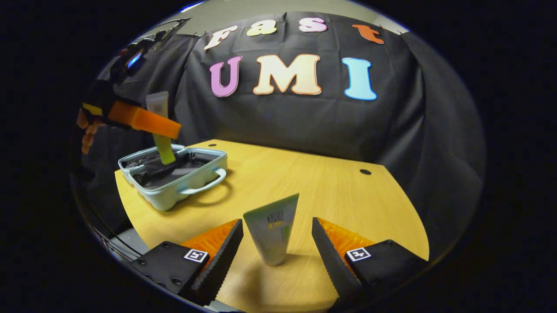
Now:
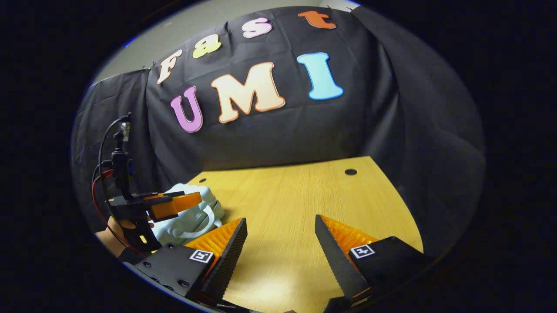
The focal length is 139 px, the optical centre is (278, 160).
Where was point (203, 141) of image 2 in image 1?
[227, 108]
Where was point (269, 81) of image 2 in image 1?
[311, 70]
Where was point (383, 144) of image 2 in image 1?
[400, 156]
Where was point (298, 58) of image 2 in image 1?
[343, 59]
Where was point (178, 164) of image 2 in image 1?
[192, 125]
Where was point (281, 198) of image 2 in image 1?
[292, 174]
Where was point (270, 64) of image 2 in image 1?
[317, 57]
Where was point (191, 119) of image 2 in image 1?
[225, 84]
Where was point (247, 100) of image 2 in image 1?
[286, 80]
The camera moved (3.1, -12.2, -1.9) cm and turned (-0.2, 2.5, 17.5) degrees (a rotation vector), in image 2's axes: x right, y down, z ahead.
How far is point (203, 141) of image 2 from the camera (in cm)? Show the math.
Same point in image 1: (227, 108)
Lens distortion: too large to triangulate
Estimated depth ≈ 80.5 cm
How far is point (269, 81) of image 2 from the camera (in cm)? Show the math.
Same point in image 1: (311, 70)
Lens distortion: too large to triangulate
Estimated depth ≈ 61.6 cm
